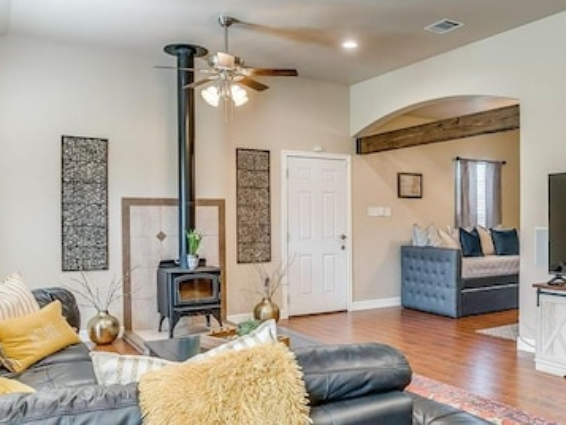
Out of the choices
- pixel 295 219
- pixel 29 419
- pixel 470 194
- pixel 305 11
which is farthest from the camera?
pixel 470 194

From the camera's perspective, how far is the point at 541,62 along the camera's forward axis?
15.3 feet

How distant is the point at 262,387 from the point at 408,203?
661cm

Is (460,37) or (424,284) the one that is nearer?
(460,37)

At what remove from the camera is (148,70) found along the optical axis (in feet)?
19.6

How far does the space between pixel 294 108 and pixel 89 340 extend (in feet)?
11.6

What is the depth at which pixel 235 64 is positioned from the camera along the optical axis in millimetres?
4234

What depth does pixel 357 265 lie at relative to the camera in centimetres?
714

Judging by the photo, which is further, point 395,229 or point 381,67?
point 395,229

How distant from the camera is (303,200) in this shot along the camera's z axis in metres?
6.83

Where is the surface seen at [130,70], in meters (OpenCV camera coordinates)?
(-1.57, -1.47, 5.89)

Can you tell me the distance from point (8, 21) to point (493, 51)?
171 inches

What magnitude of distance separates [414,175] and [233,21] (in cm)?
392

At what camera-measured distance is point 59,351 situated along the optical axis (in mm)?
3416

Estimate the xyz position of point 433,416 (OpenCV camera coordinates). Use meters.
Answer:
(0.61, 0.82, 2.09)

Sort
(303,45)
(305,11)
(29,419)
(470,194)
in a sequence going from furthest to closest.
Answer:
(470,194) > (303,45) > (305,11) > (29,419)

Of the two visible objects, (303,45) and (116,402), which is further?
(303,45)

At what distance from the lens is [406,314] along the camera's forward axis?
22.0ft

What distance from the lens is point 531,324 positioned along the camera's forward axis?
4719mm

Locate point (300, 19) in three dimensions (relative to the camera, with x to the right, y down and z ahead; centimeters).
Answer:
(16, -164, 471)

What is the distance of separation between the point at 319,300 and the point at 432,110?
10.8ft

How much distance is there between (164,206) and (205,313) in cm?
129

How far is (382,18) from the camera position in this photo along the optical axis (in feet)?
15.3
